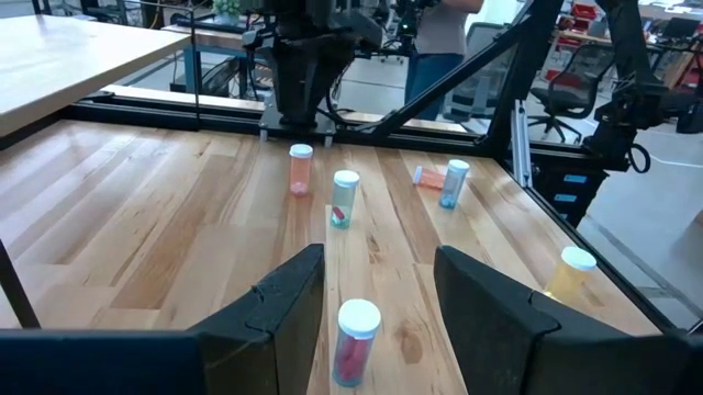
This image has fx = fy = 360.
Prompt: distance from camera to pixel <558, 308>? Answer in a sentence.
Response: Pixel <558, 308> sits about 6.7 cm away.

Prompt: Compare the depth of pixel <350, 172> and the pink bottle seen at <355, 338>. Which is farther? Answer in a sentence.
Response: Pixel <350, 172> is further away.

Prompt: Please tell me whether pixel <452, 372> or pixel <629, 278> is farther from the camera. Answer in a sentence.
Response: Pixel <629, 278> sits farther back.

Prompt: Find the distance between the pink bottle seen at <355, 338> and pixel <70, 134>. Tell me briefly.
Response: Straight line: 53.3 cm.

